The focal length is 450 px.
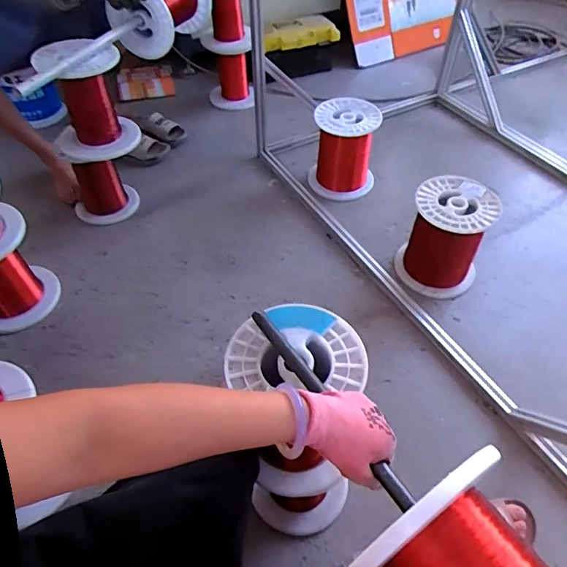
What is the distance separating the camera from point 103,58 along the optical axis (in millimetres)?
1101

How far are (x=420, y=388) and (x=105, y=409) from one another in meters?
0.787

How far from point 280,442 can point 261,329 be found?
172 millimetres

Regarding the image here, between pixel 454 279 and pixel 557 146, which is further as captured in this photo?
pixel 557 146

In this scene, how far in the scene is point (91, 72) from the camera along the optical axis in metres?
1.114

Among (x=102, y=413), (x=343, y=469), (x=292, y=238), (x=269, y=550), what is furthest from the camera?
(x=292, y=238)

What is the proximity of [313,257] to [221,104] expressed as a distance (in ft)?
3.044

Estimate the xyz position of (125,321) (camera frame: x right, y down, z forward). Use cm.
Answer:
(-39.9, 9.7, 113.0)

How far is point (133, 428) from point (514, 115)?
1.798 meters

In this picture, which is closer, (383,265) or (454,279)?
(454,279)

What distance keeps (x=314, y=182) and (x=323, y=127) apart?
0.246 m

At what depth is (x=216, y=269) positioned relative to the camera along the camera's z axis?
4.014ft

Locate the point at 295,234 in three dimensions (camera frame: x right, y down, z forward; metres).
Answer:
(0.035, -0.140, 1.291)

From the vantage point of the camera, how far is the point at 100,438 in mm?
336

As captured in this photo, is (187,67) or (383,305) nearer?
(383,305)

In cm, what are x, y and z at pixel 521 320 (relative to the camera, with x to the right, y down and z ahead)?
(59.9, 9.3, 112.7)

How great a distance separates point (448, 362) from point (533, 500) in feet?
1.010

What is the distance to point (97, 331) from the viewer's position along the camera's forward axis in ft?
3.684

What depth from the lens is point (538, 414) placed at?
91.7 centimetres

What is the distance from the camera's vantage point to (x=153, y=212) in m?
1.416

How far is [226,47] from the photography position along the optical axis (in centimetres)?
164.5

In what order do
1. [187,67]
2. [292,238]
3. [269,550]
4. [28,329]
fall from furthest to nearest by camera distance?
1. [187,67]
2. [292,238]
3. [28,329]
4. [269,550]

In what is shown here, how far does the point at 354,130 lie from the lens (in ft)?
4.068
